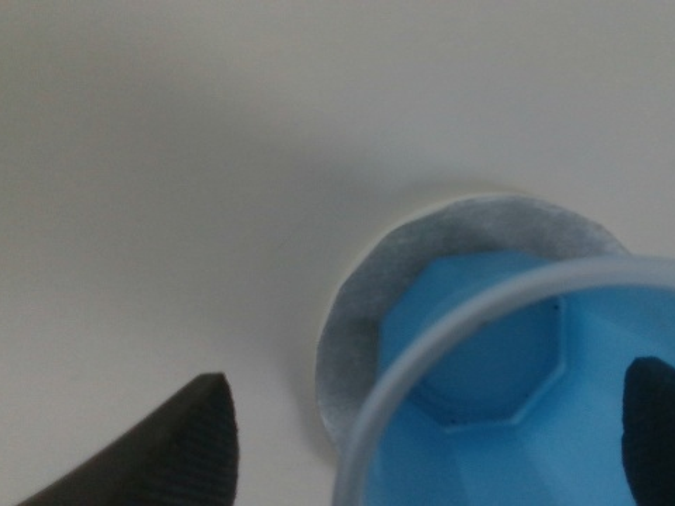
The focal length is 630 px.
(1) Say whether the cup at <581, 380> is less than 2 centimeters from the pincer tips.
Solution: No
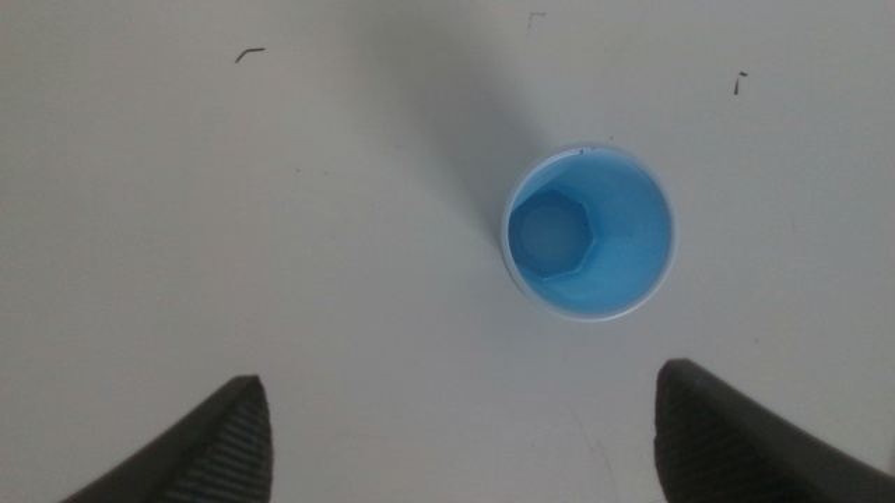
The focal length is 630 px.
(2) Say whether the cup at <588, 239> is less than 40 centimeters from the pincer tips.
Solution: Yes
